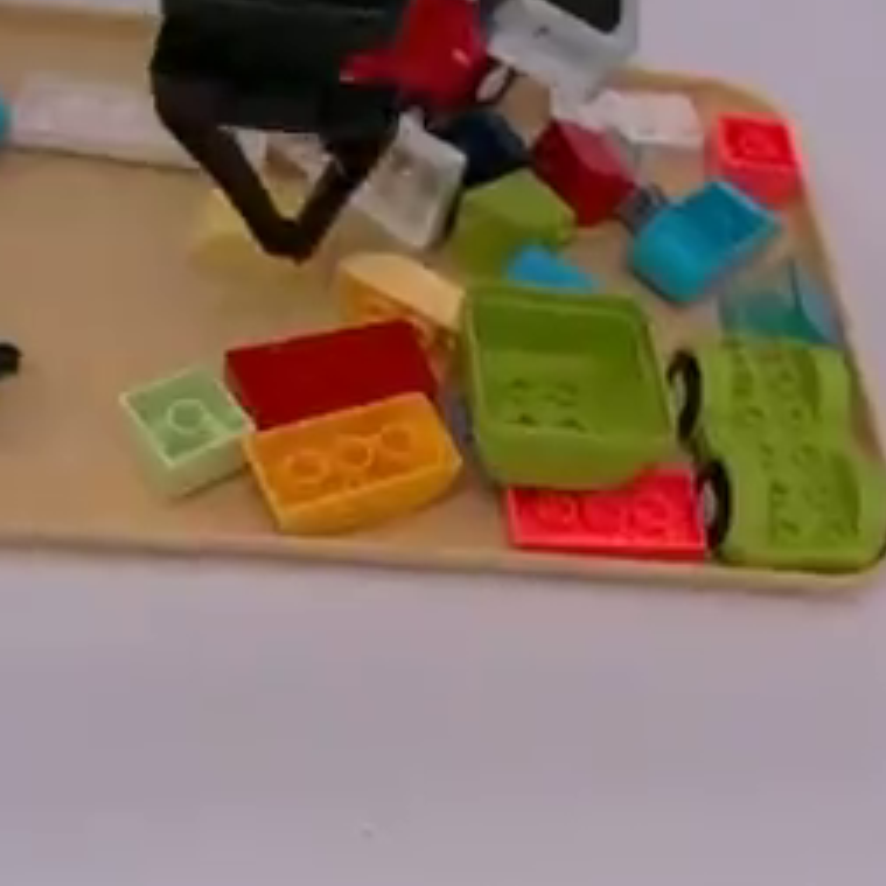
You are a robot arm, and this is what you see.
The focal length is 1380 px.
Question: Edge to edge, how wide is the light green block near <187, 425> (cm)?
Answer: Looks like 3.6 centimetres.

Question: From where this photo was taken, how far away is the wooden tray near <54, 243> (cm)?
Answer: It's about 50.1 centimetres away.

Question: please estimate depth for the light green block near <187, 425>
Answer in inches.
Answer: I'd say 17.2 inches.

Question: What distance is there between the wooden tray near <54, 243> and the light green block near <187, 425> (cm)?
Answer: About 11.1 centimetres.

